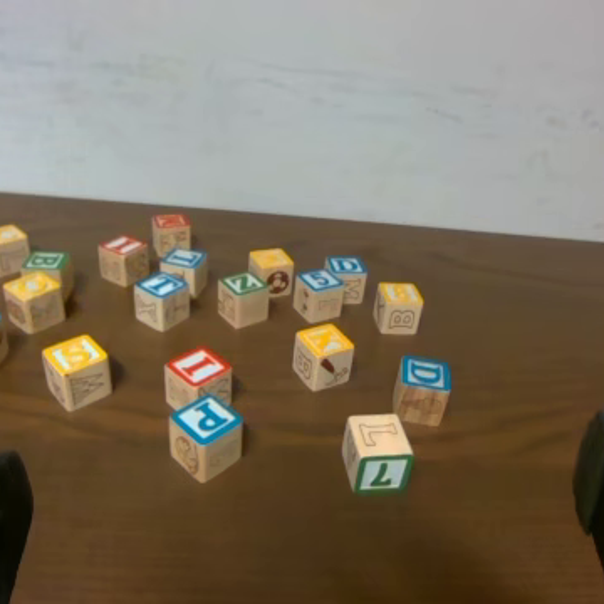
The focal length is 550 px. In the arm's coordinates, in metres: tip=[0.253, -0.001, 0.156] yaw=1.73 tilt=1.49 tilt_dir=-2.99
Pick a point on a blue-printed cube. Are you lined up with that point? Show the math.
Blue-printed cube: pixel (425, 376)
Where the gripper would land, going straight down: below the picture
Error right in the picture ≈ 0.089 m
Error up in the picture ≈ 0.212 m
Picture right, in the arm's axes = (cos(yaw), sin(yaw)) = (cos(1.73), sin(1.73)) = (-0.159, 0.987)
Picture up, in the arm's axes = (-sin(yaw), cos(yaw)) = (-0.987, -0.159)
Move = error right * picture right + error up * picture up = 0.089 * (-0.159, 0.987) + 0.212 * (-0.987, -0.159) = (-0.223, 0.054) m
New position = tip + move = (0.253, -0.001) + (-0.223, 0.054) = (0.030, 0.053) m
Length of the move = sqrt((-0.223)^2 + 0.054^2) = 0.229 m
Lined up (within 0.02 m)? 0.229 >= 0.02, so no
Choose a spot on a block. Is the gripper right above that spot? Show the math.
Block: pixel (205, 421)
Where the gripper would land, going straight down: below the picture
Error right in the picture ≈ -0.042 m
Error up in the picture ≈ 0.157 m
Picture right, in the arm's axes = (cos(yaw), sin(yaw)) = (cos(1.73), sin(1.73)) = (-0.159, 0.987)
Picture up, in the arm's axes = (-sin(yaw), cos(yaw)) = (-0.987, -0.159)
Move = error right * picture right + error up * picture up = -0.042 * (-0.159, 0.987) + 0.157 * (-0.987, -0.159) = (-0.148, -0.066) m
New position = tip + move = (0.253, -0.001) + (-0.148, -0.066) = (0.105, -0.067) m
Length of the move = sqrt((-0.148)^2 + (-0.066)^2) = 0.162 m
Lined up (within 0.02 m)? 0.162 >= 0.02, so no
